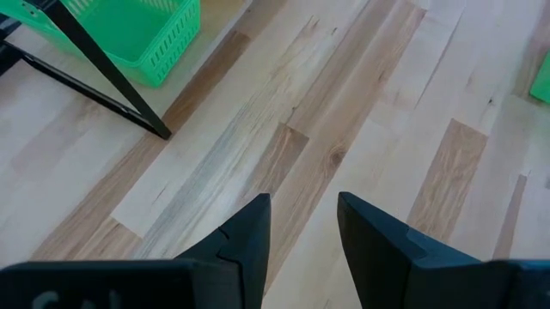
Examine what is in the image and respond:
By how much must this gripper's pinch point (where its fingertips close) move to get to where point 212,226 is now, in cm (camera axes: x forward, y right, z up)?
(17.5, -7.7, -5.2)

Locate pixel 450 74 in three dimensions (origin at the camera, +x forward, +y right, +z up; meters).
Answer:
(0.354, 0.222, 0.107)

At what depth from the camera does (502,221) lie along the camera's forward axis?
0.957 ft

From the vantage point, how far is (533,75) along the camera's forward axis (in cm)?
35.6

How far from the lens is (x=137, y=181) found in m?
0.297

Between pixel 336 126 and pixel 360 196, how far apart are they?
0.086m

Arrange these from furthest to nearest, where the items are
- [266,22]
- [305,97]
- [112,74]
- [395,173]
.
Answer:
[266,22] → [305,97] → [395,173] → [112,74]

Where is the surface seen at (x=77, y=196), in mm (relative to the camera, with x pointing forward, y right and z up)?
(290, -211, -42)

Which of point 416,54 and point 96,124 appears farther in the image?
point 416,54

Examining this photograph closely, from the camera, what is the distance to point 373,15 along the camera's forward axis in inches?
15.18

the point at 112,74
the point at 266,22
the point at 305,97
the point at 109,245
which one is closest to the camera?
the point at 112,74

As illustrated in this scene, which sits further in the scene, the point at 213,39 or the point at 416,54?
the point at 416,54

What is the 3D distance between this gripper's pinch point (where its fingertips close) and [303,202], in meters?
0.188

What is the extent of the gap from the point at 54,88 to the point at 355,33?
1.266 ft

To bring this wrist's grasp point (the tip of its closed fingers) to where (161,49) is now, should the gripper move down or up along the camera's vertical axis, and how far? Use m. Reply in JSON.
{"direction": "up", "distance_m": 0.120}

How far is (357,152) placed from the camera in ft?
1.034

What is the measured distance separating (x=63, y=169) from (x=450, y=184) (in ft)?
1.392

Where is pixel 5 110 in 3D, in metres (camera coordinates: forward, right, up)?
(0.321, -0.317, 0.055)

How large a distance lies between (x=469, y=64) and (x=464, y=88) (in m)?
0.040

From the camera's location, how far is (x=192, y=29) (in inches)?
11.57

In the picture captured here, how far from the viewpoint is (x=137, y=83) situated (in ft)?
0.907

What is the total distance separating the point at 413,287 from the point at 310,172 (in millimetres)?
250

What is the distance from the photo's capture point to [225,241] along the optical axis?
2.64 inches

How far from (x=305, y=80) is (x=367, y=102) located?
0.080 meters

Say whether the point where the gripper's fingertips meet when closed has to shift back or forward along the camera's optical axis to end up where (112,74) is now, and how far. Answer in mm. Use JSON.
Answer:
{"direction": "forward", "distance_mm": 94}

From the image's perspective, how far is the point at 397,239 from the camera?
0.220 ft
